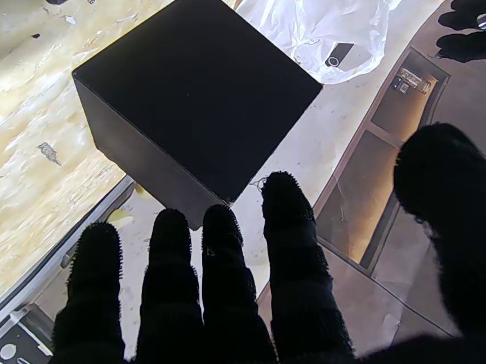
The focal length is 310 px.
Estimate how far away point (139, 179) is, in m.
0.319
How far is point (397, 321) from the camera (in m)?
0.550
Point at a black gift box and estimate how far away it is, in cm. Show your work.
Pixel: (195, 93)
Endpoints: (117, 39), (264, 163)
Size in the image = sqrt((264 - 117)^2 + (163 - 39)^2) = 192 px
Actual size ≈ 14.3 cm
Depth = focal length * actual size / size in the image = 310 * 14.3 / 192 = 23.1 cm
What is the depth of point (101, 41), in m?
0.217
